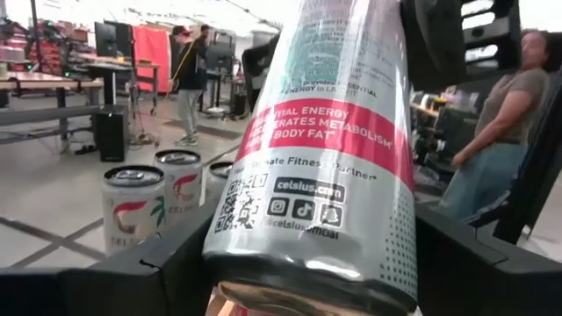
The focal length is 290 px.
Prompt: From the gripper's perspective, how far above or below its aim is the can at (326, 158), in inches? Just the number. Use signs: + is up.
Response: +1.2

